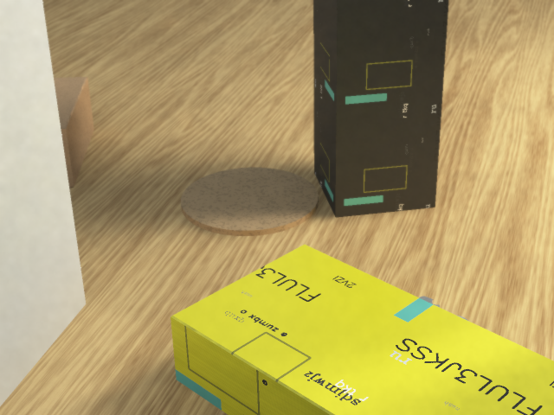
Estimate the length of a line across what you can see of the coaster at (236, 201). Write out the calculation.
Physical span ≈ 9.1 cm
Edges: (181, 201), (318, 201)
Span in pixels = 318 - 181 = 137 px
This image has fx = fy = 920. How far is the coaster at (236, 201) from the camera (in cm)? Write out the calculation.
Distance from the camera = focal length · physical span / span in pixels = 920 · 9.1 / 137 = 61.1 cm
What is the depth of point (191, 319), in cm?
42.9
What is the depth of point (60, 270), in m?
0.479
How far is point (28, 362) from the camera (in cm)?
45.8
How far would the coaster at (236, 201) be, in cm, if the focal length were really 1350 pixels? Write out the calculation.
Distance from the camera = focal length · physical span / span in pixels = 1350 · 9.1 / 137 = 89.7 cm
